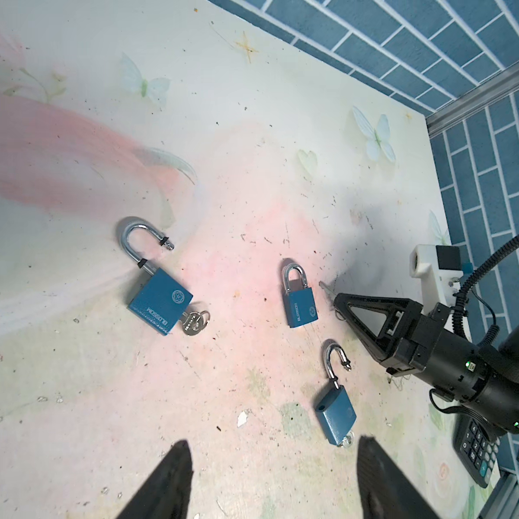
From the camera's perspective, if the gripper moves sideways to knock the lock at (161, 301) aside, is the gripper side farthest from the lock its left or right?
right
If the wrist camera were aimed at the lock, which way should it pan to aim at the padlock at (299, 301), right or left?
right
